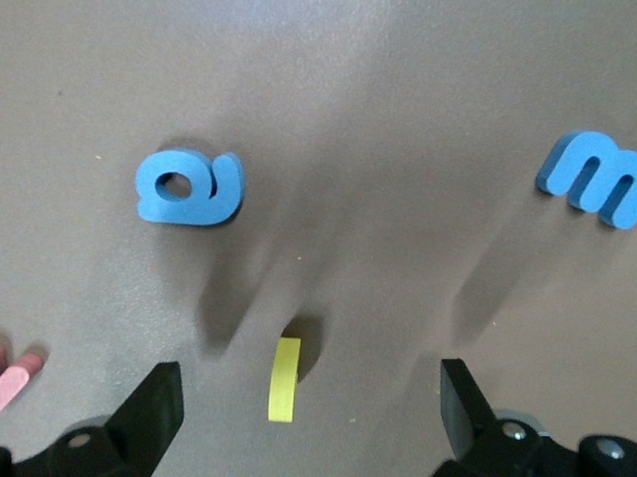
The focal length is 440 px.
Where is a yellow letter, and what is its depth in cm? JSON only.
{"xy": [283, 377], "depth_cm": 14.1}
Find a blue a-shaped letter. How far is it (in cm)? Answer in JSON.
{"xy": [188, 187], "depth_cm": 14.4}
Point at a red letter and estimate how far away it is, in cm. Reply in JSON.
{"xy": [0, 377], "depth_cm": 15.3}
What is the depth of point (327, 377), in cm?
16.6
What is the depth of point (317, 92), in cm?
14.0
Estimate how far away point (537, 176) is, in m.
0.149
